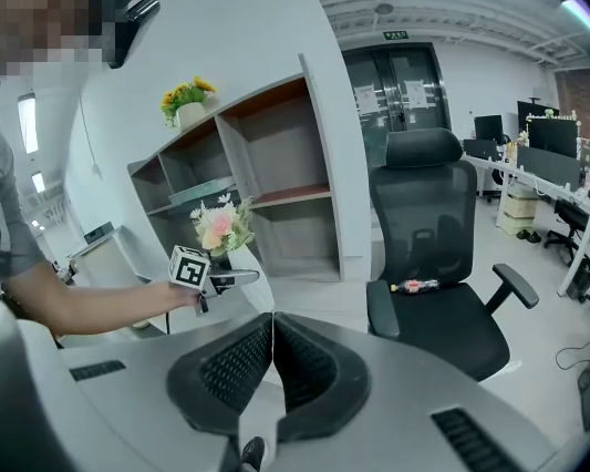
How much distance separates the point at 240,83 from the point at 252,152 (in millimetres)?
222

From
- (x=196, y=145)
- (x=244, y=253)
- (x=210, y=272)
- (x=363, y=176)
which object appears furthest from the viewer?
(x=196, y=145)

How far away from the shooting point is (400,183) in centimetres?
61.4

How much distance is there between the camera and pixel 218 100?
418 millimetres

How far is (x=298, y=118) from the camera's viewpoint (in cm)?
41.0

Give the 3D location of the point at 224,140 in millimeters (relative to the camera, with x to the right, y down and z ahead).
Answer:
(-177, -248, 372)

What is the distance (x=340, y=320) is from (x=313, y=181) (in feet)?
1.306

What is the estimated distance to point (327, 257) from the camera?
24.25 inches

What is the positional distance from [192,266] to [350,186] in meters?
0.449

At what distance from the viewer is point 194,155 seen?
54.4 cm

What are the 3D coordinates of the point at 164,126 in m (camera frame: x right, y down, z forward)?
(-0.547, -0.473, 0.514)

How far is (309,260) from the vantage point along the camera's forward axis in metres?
0.626

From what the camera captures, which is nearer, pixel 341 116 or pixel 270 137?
pixel 341 116

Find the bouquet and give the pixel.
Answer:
(215,224)

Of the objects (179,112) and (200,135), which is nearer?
(179,112)

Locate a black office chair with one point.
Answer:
(432, 265)

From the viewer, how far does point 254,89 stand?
38.5 centimetres

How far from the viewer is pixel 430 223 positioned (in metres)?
0.616

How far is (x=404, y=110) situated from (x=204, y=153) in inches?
126.41
